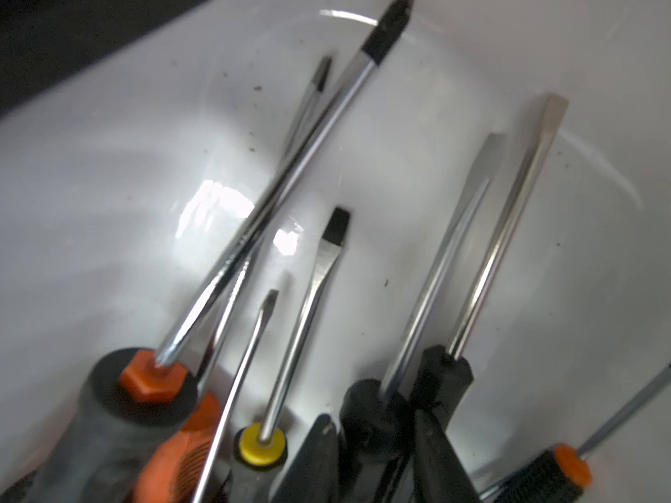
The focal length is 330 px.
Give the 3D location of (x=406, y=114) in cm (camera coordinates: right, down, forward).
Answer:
(2.5, -4.4, 11.2)

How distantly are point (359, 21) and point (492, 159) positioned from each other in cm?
6.3

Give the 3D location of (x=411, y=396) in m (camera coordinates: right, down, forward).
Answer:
(0.026, 0.045, 0.109)

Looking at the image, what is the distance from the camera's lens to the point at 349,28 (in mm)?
109

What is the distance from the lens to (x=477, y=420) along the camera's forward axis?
136 mm

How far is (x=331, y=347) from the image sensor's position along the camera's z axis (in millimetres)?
132

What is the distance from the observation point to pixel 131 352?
3.97 inches

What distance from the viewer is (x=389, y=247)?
122 mm

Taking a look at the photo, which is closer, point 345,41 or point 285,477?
point 285,477

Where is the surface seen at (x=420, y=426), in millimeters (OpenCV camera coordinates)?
(23, 43, 86)

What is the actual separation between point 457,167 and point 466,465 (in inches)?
4.71

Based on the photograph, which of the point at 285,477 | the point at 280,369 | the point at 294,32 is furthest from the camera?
the point at 280,369

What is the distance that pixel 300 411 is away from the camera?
139mm

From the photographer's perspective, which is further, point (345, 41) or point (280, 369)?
point (280, 369)

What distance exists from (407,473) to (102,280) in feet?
0.362

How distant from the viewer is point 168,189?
0.114m

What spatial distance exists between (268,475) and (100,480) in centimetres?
5.4

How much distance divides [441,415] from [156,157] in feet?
0.383

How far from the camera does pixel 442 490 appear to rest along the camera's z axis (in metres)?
0.066

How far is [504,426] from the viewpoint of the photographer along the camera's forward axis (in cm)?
13.6

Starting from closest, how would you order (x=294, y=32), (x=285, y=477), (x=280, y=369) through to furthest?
(x=285, y=477)
(x=294, y=32)
(x=280, y=369)

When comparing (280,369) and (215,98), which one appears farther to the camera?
(280,369)

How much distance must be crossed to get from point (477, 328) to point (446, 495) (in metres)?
0.073
